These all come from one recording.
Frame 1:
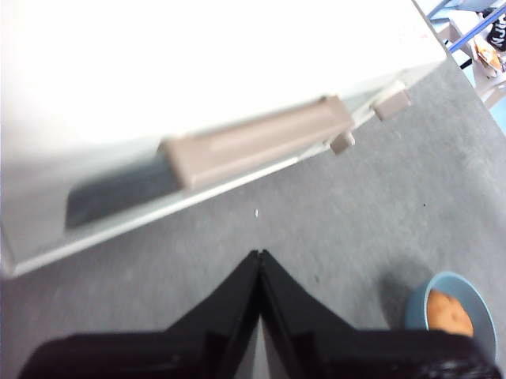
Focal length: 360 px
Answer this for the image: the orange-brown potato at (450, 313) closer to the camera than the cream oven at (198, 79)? no
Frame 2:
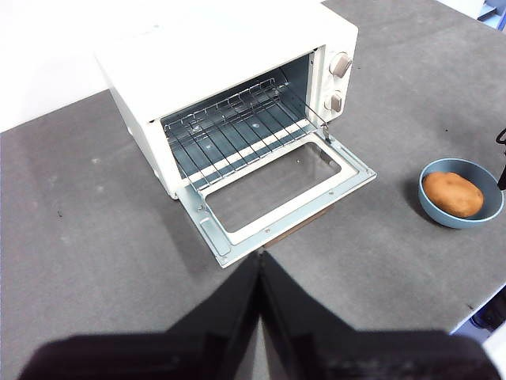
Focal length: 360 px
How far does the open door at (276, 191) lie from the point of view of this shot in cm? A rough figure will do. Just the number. 63
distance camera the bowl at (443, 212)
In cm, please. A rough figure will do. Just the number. 52
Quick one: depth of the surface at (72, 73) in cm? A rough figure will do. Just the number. 75
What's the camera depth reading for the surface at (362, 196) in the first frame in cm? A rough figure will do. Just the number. 50
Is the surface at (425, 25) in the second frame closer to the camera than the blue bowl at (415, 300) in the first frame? no
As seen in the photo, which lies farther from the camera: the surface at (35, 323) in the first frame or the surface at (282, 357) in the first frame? surface at (35, 323) in the first frame
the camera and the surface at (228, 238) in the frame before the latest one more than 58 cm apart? no
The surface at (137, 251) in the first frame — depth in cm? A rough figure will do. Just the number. 34
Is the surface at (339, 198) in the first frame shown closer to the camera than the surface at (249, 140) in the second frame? yes
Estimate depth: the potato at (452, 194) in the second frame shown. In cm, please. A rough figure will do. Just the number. 54
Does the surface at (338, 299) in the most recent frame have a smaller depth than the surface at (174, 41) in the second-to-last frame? no
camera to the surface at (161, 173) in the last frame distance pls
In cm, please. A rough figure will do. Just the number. 55
